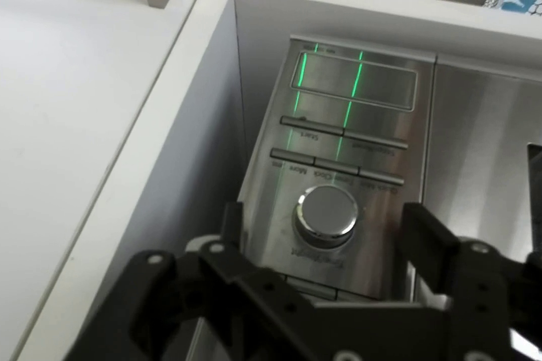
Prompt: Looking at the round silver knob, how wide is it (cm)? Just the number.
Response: 2.7

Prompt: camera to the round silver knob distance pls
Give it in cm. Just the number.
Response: 16.7

